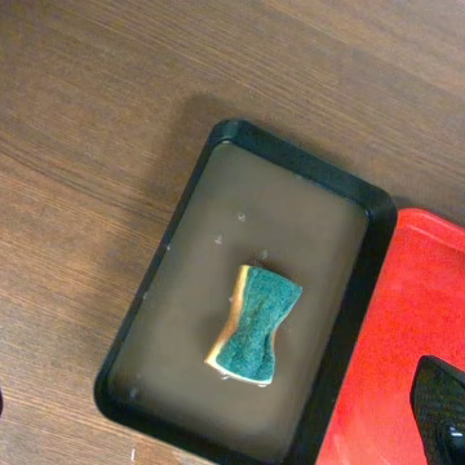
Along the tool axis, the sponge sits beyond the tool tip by 23 centimeters.
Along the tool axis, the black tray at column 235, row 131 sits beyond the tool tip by 32 centimeters.
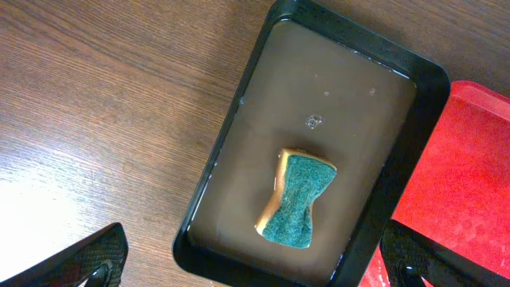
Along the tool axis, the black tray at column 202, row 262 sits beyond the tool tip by 11 centimeters.
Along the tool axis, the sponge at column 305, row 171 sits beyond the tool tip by 14 centimeters.
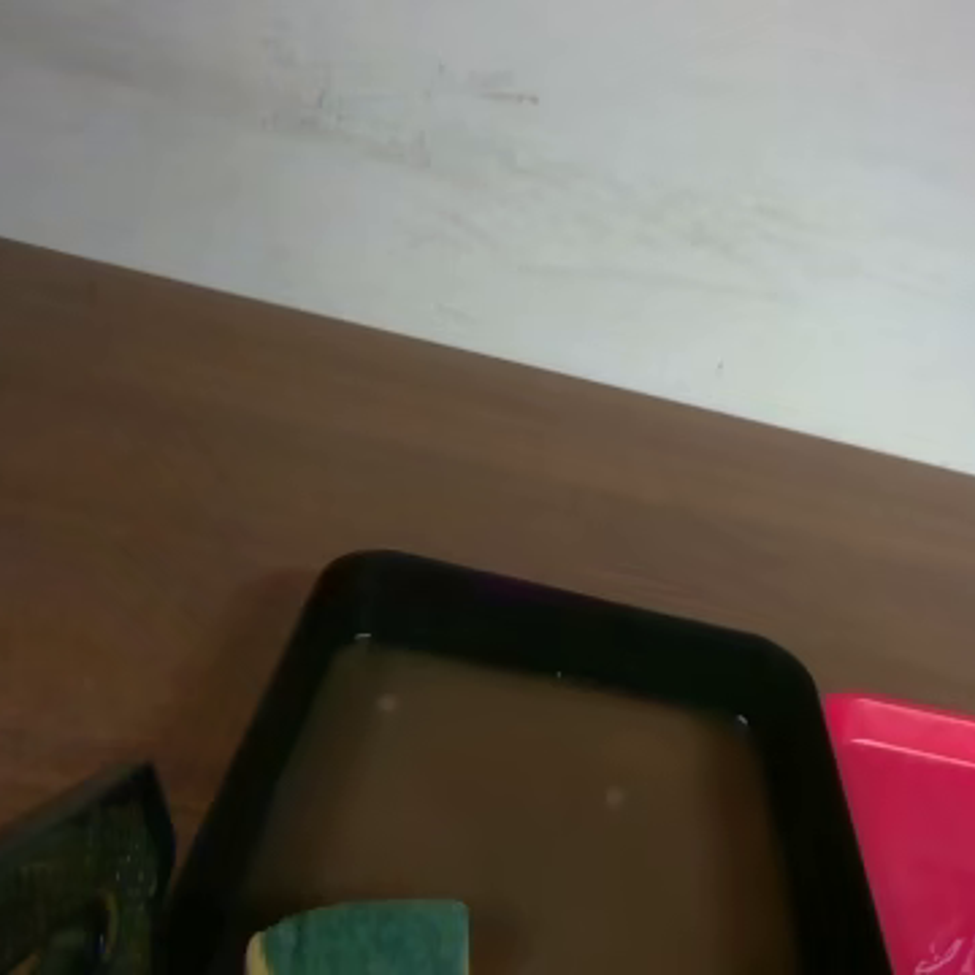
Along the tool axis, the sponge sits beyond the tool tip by 7 centimeters.
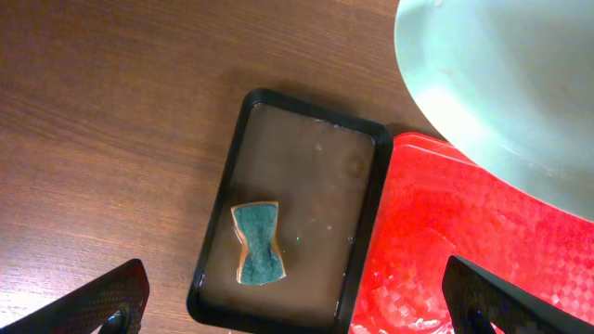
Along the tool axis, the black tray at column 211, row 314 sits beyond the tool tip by 16 centimeters.
